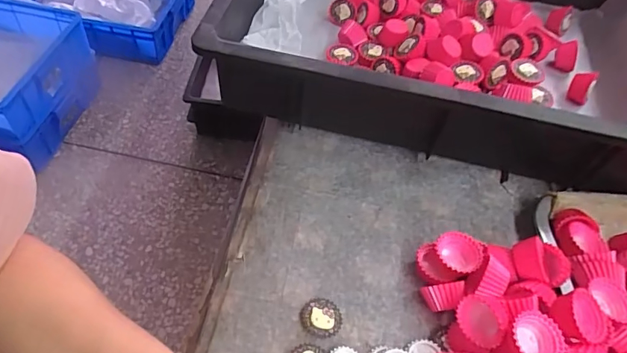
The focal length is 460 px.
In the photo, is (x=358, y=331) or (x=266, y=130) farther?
(x=266, y=130)

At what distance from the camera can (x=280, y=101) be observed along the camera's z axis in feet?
1.409

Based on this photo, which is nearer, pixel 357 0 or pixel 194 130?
pixel 357 0

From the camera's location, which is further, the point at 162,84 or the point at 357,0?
the point at 162,84

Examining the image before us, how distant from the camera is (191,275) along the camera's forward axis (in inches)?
44.27

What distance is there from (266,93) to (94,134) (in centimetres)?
111.7

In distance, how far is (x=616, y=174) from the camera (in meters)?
0.415

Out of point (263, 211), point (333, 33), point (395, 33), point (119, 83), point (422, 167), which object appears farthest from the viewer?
point (119, 83)

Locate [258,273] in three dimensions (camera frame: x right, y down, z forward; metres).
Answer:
(-0.045, 0.076, 0.368)

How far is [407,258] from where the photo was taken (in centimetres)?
39.6

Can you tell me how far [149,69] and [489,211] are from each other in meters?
1.403

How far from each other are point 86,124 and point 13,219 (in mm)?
1186

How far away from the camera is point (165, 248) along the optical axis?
1151 millimetres

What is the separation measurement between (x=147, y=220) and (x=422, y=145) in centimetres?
93.7

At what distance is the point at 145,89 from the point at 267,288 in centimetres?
129.1

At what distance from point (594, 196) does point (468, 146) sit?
110 millimetres

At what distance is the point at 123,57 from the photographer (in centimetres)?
156.7

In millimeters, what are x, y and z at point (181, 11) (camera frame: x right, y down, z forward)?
(-512, -636, 1708)

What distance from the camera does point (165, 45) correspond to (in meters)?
1.563

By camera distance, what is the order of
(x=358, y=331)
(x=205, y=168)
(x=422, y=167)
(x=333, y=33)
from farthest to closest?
1. (x=205, y=168)
2. (x=333, y=33)
3. (x=422, y=167)
4. (x=358, y=331)

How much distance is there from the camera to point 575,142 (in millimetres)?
391

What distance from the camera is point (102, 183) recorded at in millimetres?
1251

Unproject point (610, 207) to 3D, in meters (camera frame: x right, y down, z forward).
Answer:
(0.250, 0.025, 0.428)
